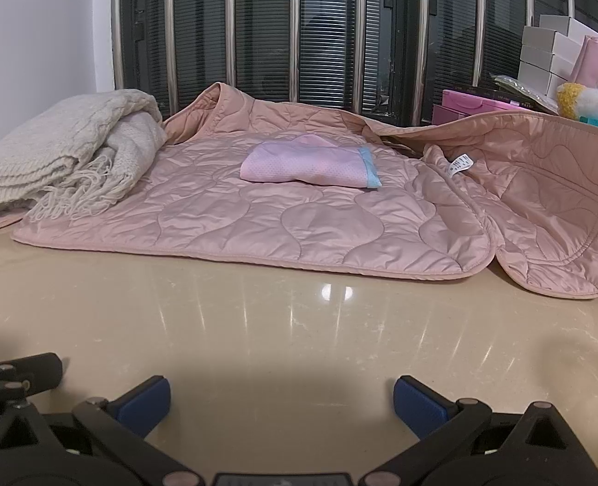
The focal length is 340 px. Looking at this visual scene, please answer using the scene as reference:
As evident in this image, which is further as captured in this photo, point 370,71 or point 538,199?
point 370,71

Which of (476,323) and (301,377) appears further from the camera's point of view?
(476,323)

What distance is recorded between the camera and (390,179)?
41.2 cm

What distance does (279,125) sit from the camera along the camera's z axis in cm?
69.2

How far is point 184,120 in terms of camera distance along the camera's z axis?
2.059ft

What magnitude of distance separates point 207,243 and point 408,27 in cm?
70.7

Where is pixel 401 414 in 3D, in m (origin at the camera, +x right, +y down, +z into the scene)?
(0.044, 0.069, 0.125)

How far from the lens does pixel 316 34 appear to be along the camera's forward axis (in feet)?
2.230

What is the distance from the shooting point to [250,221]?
0.288 m

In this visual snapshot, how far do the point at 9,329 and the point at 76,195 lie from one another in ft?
0.613

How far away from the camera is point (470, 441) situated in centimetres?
6.4

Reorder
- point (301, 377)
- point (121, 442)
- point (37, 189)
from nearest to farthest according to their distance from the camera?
point (121, 442)
point (301, 377)
point (37, 189)

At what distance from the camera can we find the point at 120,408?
83mm

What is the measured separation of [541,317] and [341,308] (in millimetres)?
152

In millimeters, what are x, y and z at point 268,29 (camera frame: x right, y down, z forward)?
(-60, -469, 639)

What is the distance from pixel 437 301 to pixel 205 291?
153 mm

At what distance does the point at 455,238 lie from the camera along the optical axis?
260 millimetres

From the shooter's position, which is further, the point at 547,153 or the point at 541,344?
the point at 547,153

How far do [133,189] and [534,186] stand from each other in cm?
48.3

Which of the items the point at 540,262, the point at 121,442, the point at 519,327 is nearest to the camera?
the point at 121,442

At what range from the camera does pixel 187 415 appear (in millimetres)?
133

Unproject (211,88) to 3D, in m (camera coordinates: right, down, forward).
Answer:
(-0.175, -0.324, 0.644)

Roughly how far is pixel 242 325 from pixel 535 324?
19.8cm
